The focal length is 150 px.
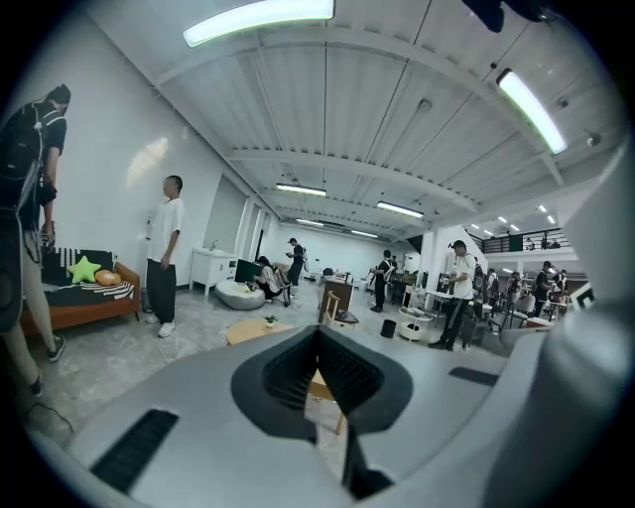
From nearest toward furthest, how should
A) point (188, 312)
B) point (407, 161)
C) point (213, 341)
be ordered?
point (213, 341), point (188, 312), point (407, 161)

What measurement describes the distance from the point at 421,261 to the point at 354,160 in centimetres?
408.6

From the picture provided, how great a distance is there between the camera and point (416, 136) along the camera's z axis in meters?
1.415

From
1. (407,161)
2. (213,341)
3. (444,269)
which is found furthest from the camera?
(444,269)

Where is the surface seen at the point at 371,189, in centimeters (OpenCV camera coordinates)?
(129.6, -142.9, 310.6)

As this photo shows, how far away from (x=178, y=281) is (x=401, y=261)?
622.9cm

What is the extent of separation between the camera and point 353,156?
218.8 cm

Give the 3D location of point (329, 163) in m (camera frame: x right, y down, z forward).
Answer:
(0.260, -1.490, 2.274)

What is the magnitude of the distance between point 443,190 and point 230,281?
453.2cm

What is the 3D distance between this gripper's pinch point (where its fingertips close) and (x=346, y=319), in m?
1.760

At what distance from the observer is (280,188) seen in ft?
10.527

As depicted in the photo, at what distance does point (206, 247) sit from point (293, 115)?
2.911 m

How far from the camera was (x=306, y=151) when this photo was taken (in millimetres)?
2277

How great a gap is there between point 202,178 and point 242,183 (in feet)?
4.591

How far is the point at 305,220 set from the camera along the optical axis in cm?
489.0

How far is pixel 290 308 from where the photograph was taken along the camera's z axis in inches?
109.20

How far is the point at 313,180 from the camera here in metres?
3.268

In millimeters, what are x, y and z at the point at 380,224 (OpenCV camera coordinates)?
(2292, -942, 4867)

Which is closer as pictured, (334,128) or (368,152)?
(334,128)

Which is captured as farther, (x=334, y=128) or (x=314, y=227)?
(x=314, y=227)

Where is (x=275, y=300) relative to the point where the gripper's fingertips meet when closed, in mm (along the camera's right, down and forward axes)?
(-842, 981, 2927)

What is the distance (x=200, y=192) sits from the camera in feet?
7.310

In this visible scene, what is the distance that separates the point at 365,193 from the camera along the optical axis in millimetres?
3410

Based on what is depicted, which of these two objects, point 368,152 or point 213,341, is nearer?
point 213,341

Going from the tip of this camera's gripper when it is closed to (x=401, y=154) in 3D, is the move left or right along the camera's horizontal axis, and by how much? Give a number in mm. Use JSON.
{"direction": "right", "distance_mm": 1316}

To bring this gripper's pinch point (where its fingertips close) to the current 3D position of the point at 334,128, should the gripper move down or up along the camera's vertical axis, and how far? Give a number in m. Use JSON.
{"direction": "up", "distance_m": 1.742}

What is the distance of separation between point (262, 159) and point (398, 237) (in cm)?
475.3
